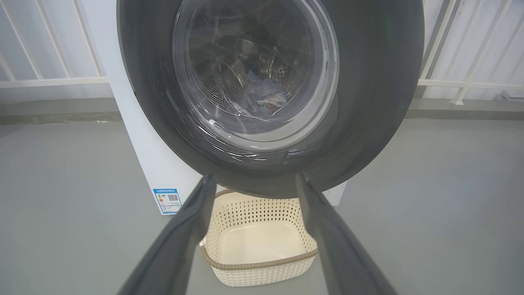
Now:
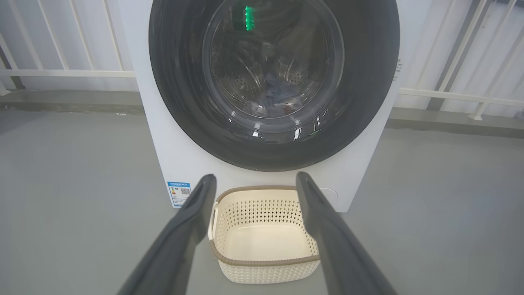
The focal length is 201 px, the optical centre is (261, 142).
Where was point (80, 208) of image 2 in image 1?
[64, 224]
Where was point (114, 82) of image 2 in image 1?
[92, 89]
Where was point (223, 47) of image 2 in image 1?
[200, 45]
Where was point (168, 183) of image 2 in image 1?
[153, 191]
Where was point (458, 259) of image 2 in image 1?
[449, 242]
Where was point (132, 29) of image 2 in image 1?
[100, 31]
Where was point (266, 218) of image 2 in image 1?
[258, 218]
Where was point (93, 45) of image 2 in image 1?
[67, 51]
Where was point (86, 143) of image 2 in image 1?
[66, 154]
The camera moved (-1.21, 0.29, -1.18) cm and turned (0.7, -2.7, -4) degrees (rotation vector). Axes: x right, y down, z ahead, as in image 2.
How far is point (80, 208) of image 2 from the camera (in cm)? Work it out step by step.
Same point in image 1: (64, 224)
Lens distortion: too large to triangulate
Estimated depth ≈ 62.1 cm
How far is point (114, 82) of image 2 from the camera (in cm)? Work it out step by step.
Same point in image 1: (92, 89)
Lens distortion: too large to triangulate
Estimated depth ≈ 118.3 cm
